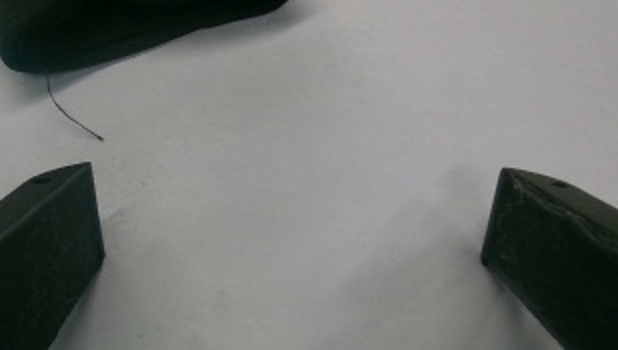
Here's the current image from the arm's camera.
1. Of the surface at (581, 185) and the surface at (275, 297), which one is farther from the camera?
surface at (581, 185)
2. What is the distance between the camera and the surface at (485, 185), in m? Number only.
0.116
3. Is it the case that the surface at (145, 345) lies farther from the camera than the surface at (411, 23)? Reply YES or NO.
NO
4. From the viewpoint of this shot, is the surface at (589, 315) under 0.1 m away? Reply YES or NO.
YES
